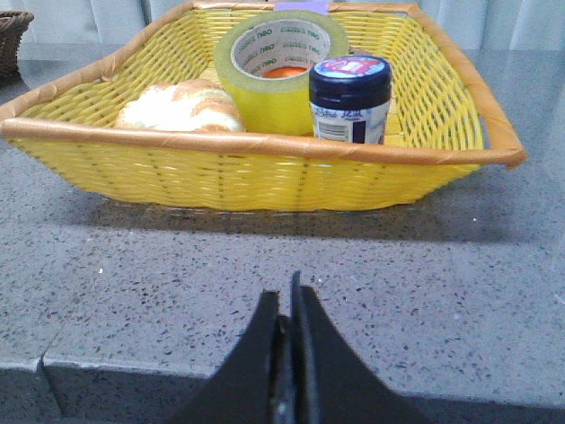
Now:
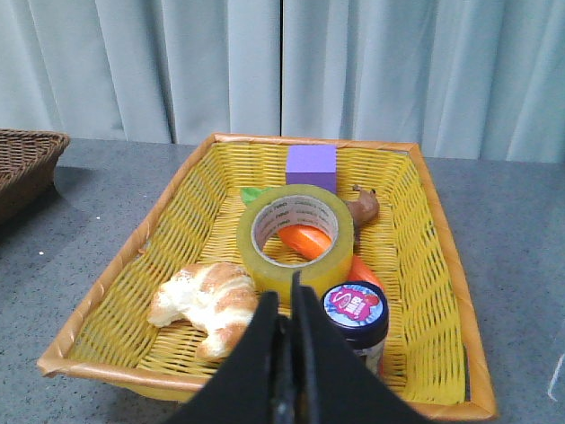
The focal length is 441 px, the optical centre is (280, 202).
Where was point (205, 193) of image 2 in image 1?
[181, 55]
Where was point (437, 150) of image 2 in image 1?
hidden
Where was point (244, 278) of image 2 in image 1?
[223, 93]
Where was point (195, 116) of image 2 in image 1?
hidden
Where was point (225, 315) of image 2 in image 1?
[200, 118]
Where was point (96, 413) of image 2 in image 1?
[49, 219]
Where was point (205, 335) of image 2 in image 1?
hidden
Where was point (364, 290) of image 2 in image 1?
[362, 58]
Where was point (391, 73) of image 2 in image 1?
out of view
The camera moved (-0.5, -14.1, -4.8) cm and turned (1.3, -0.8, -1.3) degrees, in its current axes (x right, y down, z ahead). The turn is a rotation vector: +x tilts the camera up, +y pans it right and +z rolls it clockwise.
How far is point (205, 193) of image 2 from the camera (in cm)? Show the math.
In image 1: (181, 55)
Lens distortion: small
Without the rotation = (181, 55) rotated by (-1.3, 0.8, 1.3) degrees = (191, 64)
Shift in y = 64 − 193 = -129 px
Pixels from centre = 64 − 202 = -138 px
Depth = (focal length × move down − pixels from centre × move ahead) / shift = (441 × (-14.1) − (-138) × (-4.8)) / (-129) = (-6218.1 − 662.4) / (-129) = -6880.5 / (-129) = 53.3 cm
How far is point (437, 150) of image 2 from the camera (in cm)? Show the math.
In image 1: hidden, so can't triangulate
Depth by eye ≈ 73.9 cm
